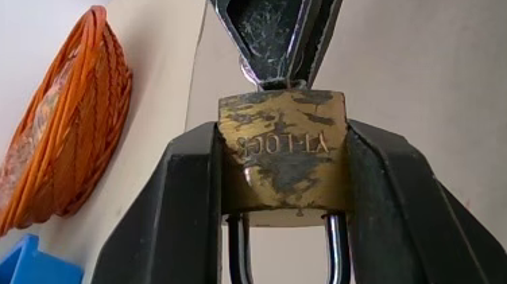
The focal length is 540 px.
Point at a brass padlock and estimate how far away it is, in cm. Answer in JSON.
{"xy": [286, 158], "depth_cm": 8.8}
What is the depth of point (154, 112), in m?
0.491
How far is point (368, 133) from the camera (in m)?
0.089
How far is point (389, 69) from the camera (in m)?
0.230
